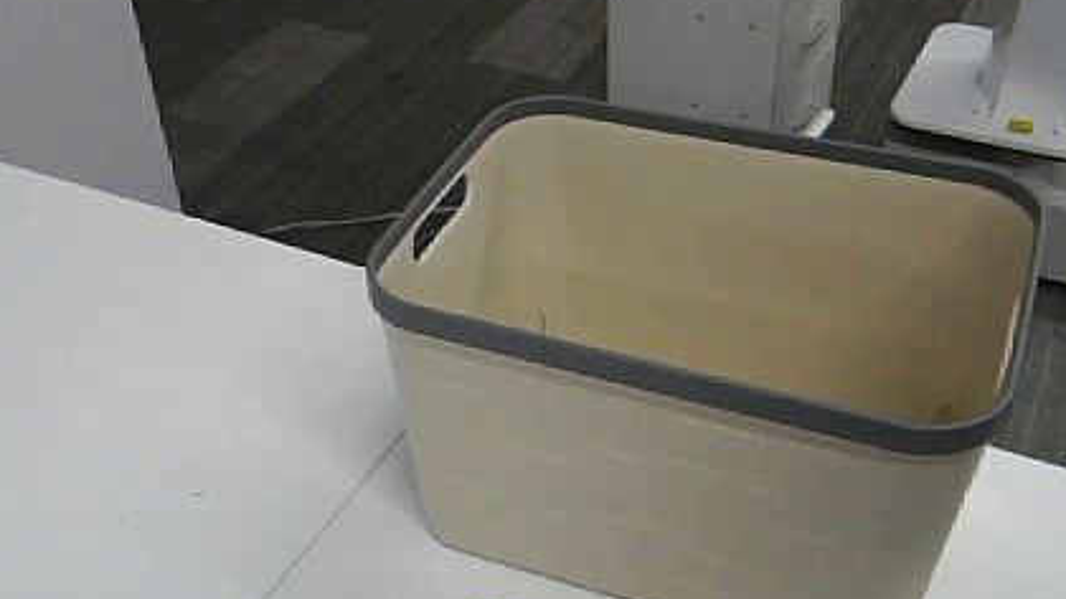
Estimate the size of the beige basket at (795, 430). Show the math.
Real size ≈ 34.6 cm
Edges: (374, 254), (986, 439)
Apparent size = √((986 - 374)² + (439 - 254)²) = 639 px
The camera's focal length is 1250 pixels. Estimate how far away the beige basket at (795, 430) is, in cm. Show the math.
Depth = focal length × real size / apparent size = 1250 × 34.6 / 639 = 67.7 cm
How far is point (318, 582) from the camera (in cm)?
80.1
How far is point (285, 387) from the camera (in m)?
0.94
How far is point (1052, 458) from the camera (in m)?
1.98
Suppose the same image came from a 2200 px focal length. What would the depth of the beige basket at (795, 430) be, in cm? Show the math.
Depth = focal length × real size / apparent size = 2200 × 34.6 / 639 = 119.1 cm
